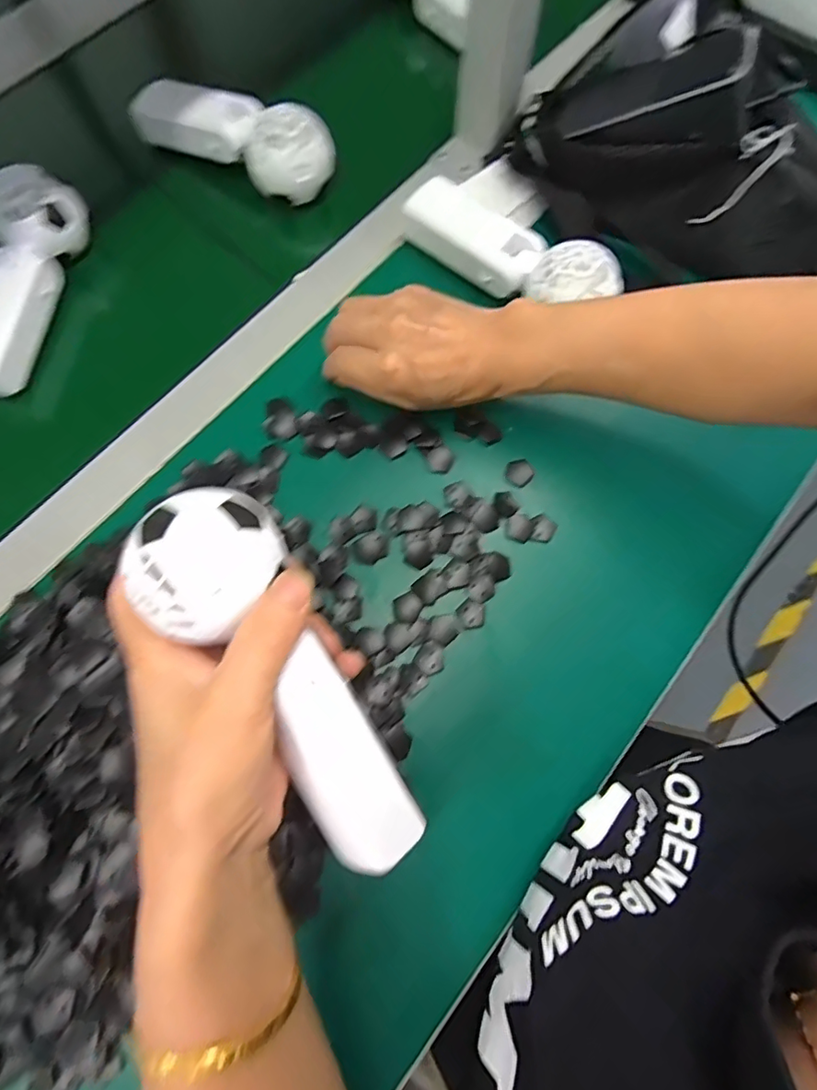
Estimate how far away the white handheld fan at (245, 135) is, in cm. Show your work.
Endpoints: (144, 87), (334, 173)
Real size ≈ 16.4 cm
Size in pixels = sqrt((334 - 144)^2 + (173 - 87)^2) = 209 px
Focal length ≈ 540 px
Depth = focal length * real size / size in pixels = 540 * 16.4 / 209 = 42.4 cm
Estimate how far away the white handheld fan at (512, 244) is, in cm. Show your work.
Endpoints: (405, 202), (617, 296)
Real size ≈ 16.8 cm
Size in pixels = sqrt((617 - 405)^2 + (296 - 202)^2) = 232 px
Depth = focal length * real size / size in pixels = 540 * 16.8 / 232 = 39.1 cm
